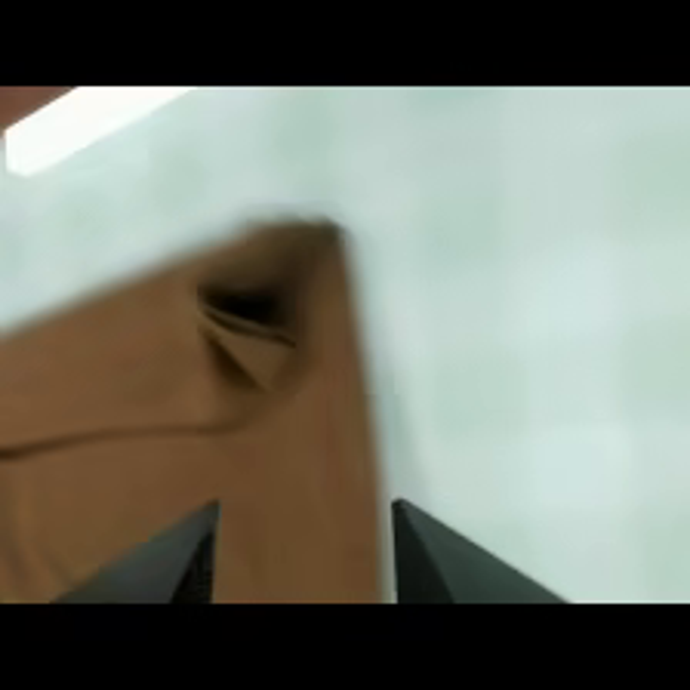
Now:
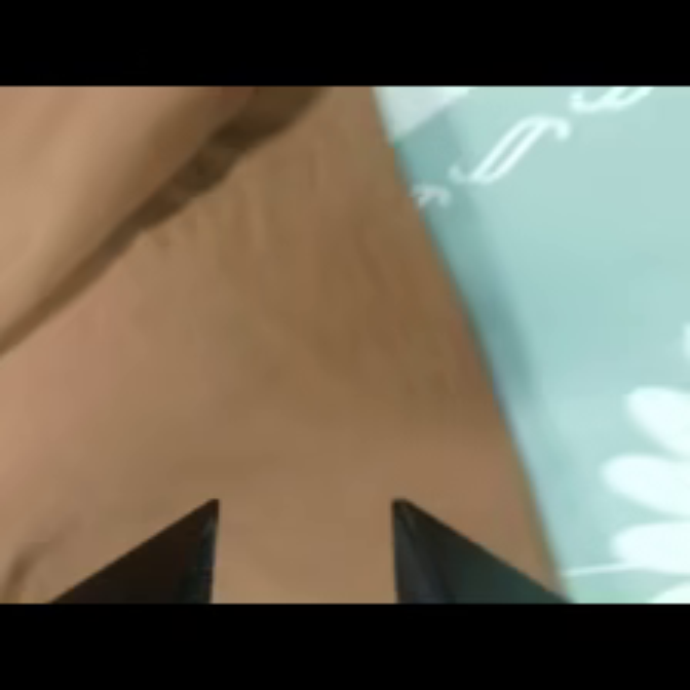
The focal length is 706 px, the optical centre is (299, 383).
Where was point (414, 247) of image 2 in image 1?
out of view
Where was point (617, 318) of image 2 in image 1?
out of view
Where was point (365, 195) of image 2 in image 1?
out of view
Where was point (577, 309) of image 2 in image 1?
out of view
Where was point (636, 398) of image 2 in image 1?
out of view
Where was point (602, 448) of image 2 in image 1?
out of view
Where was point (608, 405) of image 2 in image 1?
out of view
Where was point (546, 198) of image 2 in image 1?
out of view
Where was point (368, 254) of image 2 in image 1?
out of view
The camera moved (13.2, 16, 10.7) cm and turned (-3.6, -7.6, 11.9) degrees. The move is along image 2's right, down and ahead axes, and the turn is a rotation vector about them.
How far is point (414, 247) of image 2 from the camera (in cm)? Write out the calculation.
Match in image 1: out of view, so can't triangulate
Estimated depth ~ 20.6 cm
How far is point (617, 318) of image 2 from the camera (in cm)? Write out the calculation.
Match in image 1: out of view, so can't triangulate
Estimated depth ~ 17.8 cm
